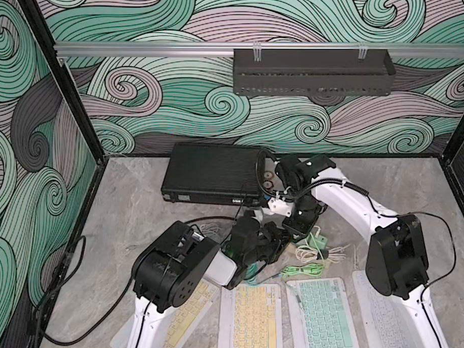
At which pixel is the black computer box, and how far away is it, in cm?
(244, 167), 112.4 cm
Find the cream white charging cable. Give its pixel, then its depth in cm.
(313, 254), 92.7 cm
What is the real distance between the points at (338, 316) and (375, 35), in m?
0.723
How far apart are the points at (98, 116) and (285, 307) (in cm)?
81.8
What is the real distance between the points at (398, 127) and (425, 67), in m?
0.213
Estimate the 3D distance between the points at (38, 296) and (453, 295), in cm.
105.2
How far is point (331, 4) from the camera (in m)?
0.900
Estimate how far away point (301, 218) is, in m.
0.857
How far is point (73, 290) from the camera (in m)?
0.935
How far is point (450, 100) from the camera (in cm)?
112.0
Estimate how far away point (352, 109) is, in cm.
114.8
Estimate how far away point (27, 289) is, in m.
0.897
